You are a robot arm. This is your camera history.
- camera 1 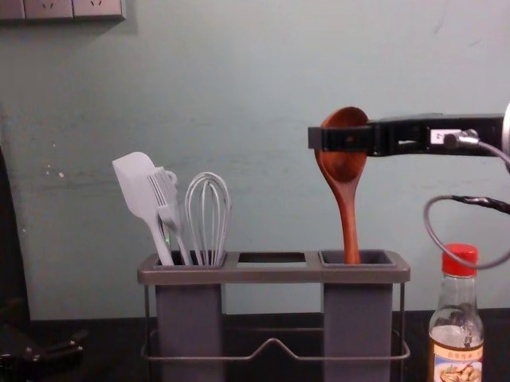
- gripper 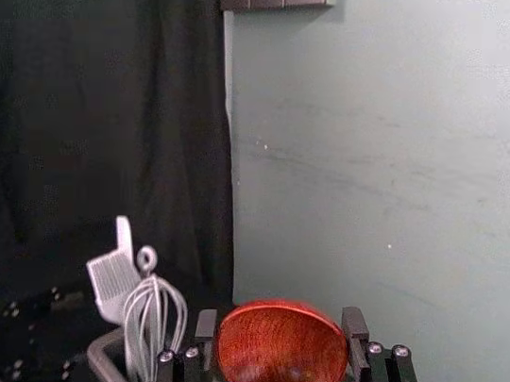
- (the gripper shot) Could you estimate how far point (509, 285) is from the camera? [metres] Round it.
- Around 0.61 m.
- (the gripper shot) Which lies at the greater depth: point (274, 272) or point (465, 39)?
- Point (274, 272), I'd say.
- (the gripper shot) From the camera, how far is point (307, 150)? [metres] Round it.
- It's 0.80 m away.
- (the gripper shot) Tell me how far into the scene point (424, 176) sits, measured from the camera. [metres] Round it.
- 0.65 m from the camera.
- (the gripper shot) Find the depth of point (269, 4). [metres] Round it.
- About 0.71 m.
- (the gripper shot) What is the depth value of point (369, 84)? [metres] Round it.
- Depth: 0.67 m.
